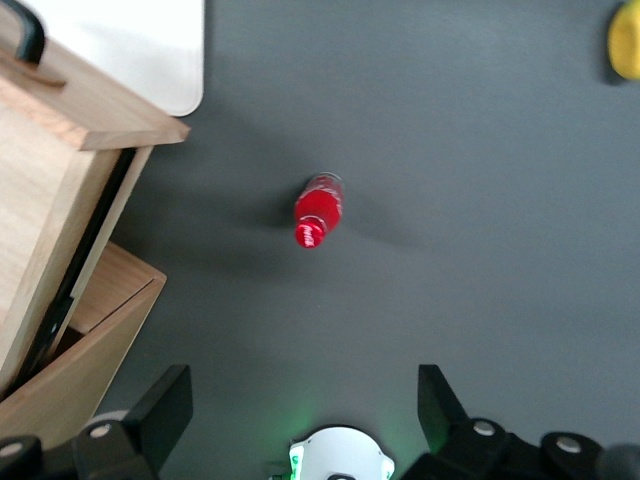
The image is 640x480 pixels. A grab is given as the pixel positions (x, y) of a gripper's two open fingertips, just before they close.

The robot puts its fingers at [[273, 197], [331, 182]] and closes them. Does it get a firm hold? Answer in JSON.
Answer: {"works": false, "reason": "misses"}

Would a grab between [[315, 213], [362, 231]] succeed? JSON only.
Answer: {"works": false, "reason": "finger_hits_object"}

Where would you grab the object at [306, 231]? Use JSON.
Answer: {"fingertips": [[288, 216], [336, 233]]}

